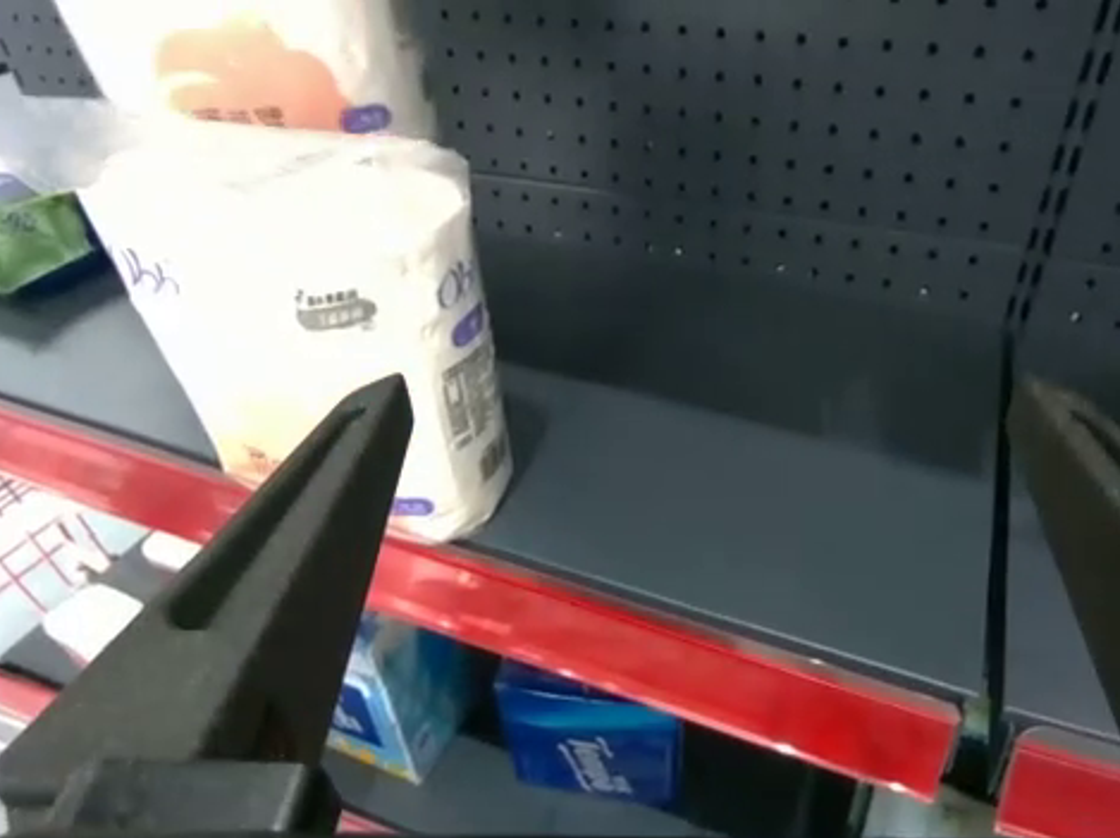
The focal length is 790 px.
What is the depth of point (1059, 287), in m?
0.483
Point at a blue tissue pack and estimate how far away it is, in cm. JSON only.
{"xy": [591, 741], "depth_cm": 57.9}
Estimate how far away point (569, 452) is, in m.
0.399
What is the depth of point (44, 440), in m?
0.433
